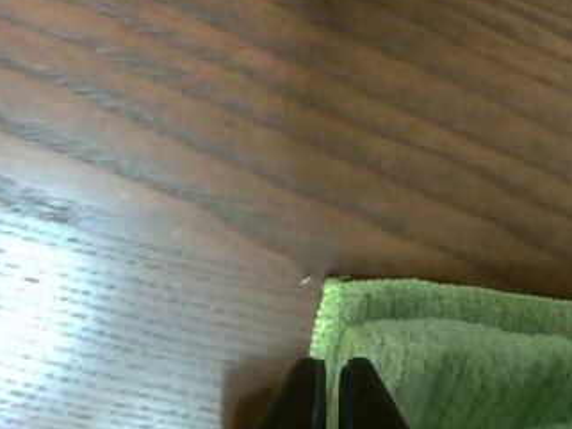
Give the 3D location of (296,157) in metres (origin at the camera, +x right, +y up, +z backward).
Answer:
(0.003, 0.017, -0.171)

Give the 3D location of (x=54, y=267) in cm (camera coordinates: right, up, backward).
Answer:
(-6.7, -1.5, -17.3)

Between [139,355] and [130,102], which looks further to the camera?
[139,355]

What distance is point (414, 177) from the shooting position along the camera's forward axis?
0.575ft

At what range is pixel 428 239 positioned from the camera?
0.594ft

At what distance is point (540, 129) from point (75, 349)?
0.517 feet

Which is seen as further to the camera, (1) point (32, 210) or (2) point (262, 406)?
(2) point (262, 406)

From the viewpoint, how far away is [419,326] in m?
0.17

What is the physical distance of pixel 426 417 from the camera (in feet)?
0.56

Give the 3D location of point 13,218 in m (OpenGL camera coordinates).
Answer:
(-0.076, -0.001, -0.169)

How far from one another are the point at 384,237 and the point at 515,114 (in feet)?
0.18

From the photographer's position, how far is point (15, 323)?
17.7 centimetres

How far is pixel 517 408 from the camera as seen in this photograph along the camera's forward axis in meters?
0.17

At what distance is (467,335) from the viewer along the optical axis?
0.17 meters

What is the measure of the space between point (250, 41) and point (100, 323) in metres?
0.09

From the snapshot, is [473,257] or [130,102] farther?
[473,257]

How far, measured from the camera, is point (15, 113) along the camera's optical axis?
16.1cm

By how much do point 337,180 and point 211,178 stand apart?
0.123ft

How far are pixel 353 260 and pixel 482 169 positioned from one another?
49 mm

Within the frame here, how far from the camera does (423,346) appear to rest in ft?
0.56
